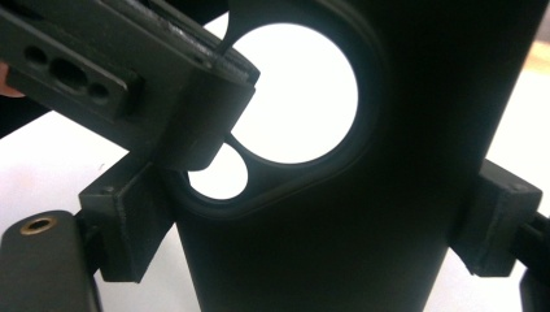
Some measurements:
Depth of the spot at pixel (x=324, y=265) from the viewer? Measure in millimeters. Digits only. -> 87
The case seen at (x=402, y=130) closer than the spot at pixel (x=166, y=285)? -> Yep.
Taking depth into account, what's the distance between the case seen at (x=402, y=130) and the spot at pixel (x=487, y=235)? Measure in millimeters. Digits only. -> 35
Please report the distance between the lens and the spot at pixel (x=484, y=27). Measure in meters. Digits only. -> 0.059
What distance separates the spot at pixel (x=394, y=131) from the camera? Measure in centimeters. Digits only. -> 6.9
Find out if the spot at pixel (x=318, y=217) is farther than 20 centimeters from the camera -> Nope.
